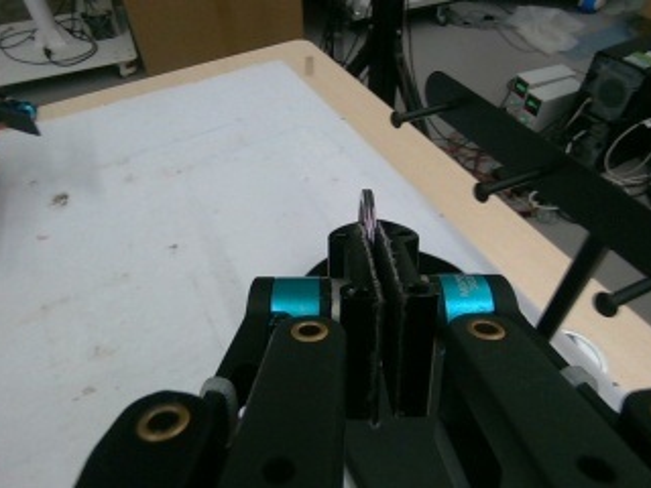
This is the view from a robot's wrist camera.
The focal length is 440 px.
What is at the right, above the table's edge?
A black rack with pegs
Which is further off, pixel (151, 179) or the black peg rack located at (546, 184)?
pixel (151, 179)
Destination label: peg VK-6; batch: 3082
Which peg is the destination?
VK-6
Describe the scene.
A black robot gripper with teal parts is closed around a small, thin object above a wooden table covered with a stained white sheet. A black rack with pegs stands on the right. Behind the table, electronic equipment and tangled cables sit on the floor.
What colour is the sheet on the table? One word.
White
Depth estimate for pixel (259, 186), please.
about 0.476 m
